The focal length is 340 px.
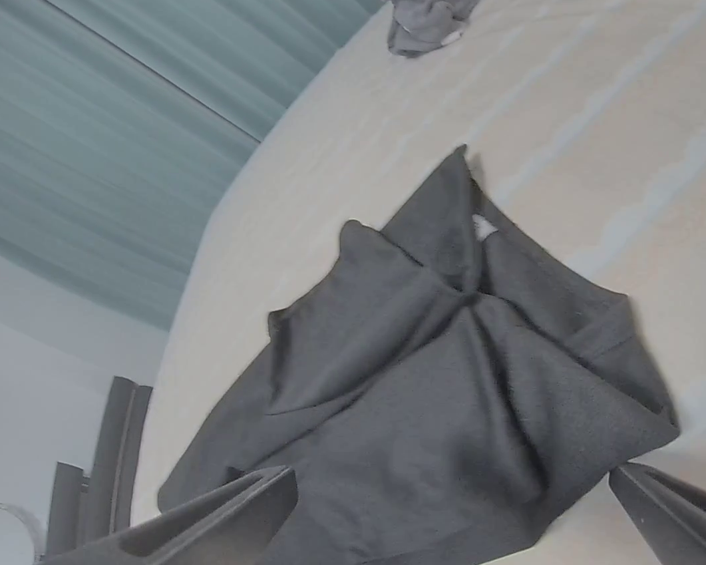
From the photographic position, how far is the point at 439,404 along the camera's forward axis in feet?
0.477

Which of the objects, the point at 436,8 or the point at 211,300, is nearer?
the point at 436,8

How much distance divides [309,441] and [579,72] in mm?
311

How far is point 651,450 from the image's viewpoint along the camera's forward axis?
0.075 m

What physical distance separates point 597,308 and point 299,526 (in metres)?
0.214

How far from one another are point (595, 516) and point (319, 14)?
172.8 cm

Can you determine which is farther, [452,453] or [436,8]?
[436,8]

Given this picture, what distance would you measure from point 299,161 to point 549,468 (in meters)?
0.623

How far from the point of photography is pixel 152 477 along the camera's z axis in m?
0.649

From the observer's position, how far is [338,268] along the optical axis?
11.25 inches

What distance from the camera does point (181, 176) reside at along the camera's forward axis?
69.30 inches

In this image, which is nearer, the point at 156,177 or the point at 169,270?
the point at 156,177

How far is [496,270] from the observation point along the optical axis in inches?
6.41

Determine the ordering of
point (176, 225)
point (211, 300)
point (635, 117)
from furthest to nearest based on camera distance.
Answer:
point (176, 225)
point (211, 300)
point (635, 117)

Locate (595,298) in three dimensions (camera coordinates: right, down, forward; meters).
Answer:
(0.095, 0.006, 0.113)

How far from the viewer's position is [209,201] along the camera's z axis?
6.153 feet

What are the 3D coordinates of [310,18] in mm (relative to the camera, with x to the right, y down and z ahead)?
(-238, -1111, 1298)

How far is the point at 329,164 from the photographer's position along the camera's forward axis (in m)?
0.470

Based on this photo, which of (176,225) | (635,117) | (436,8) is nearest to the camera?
(635,117)

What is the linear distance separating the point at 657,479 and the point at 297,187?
1.809ft

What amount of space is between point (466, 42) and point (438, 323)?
0.340 meters

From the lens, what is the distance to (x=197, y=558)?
0.057 metres

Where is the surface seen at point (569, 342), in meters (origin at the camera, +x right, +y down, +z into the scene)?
(0.082, 0.023, 0.113)
